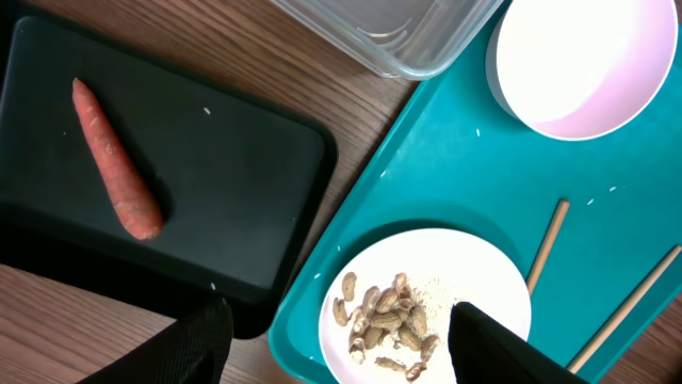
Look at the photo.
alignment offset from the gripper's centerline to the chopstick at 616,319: right by 10 inches; down by 7 inches
